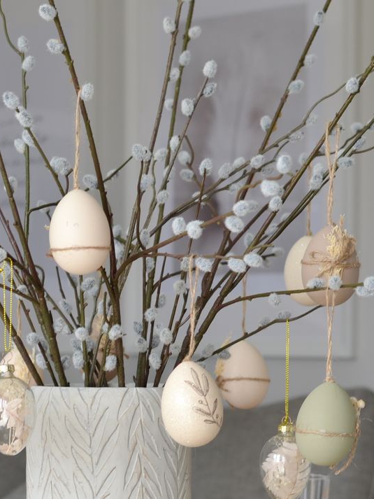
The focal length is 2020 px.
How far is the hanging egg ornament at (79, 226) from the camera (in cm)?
145.1
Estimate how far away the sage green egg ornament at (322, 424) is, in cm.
147.7
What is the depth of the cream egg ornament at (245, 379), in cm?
163.9
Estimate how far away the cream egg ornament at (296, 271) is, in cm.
163.0
